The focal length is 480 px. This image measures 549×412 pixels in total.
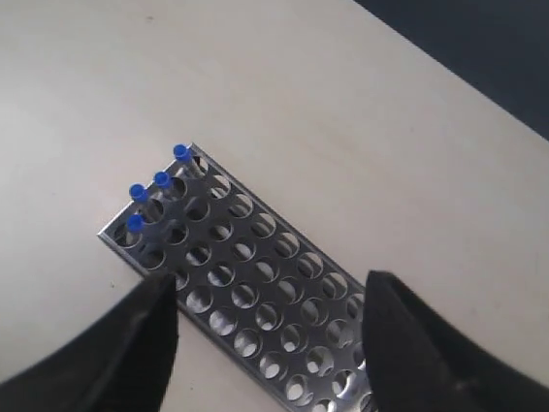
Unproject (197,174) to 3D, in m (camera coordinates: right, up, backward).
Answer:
(-0.066, 0.027, -0.409)

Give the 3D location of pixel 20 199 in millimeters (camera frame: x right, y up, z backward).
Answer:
(-246, 7, -468)

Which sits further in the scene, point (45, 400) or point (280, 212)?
point (280, 212)

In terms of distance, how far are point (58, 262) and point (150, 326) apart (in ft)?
1.320

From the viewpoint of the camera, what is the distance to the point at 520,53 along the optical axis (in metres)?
0.785

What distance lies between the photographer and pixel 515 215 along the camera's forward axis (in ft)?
1.744

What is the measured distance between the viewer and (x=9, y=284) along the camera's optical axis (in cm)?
44.5

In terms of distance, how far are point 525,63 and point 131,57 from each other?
0.641 m

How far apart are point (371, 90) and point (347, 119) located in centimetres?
5.1

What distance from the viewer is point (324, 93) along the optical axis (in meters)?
0.547

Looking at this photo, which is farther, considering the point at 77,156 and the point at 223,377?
the point at 77,156

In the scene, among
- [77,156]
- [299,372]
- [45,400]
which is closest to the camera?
[45,400]

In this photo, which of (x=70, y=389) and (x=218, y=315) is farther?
(x=218, y=315)

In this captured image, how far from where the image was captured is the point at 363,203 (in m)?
0.514

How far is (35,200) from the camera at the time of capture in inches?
18.47

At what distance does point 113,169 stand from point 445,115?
0.377 m

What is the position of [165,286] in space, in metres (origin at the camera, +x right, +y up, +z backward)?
(-0.024, -0.017, -0.106)

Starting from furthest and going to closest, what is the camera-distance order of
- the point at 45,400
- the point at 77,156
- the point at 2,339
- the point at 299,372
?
the point at 77,156
the point at 2,339
the point at 299,372
the point at 45,400

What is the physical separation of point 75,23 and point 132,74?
0.301 feet

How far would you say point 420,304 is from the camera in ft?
0.330

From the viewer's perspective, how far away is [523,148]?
557mm

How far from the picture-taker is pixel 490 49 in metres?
0.819

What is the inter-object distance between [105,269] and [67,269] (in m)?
0.034
